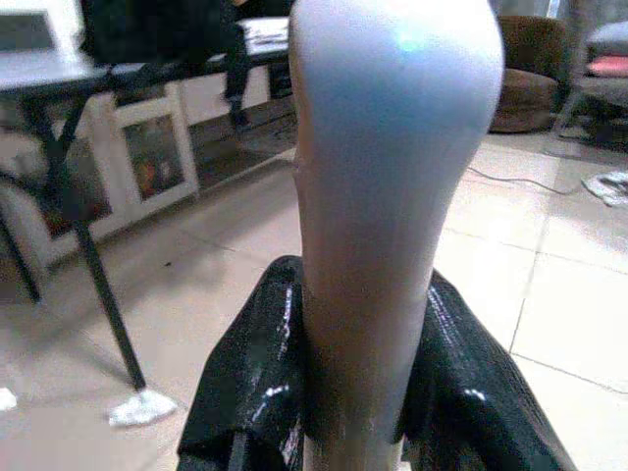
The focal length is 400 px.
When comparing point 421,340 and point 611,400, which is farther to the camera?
point 611,400

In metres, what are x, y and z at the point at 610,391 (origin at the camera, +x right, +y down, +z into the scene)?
(0.608, 0.322, 0.816)

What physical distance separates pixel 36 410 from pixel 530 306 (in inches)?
45.88

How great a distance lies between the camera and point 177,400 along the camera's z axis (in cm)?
84.5

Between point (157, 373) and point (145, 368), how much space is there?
3.4 centimetres

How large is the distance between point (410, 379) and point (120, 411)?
3.050 feet

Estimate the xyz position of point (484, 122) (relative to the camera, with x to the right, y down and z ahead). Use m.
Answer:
(0.026, -0.017, 0.060)

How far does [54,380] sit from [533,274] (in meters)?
1.249

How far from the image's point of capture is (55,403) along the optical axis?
836 mm

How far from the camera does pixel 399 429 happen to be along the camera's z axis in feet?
0.232

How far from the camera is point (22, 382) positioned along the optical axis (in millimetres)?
881

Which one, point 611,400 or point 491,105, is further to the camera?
point 611,400

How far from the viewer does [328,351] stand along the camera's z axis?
0.200ft

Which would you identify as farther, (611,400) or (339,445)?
(611,400)

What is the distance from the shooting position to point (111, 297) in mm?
751

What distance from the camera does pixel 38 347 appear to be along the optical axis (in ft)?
3.148

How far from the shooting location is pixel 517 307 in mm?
1023

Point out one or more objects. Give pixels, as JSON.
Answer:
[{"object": "broom handle", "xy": [383, 226]}]
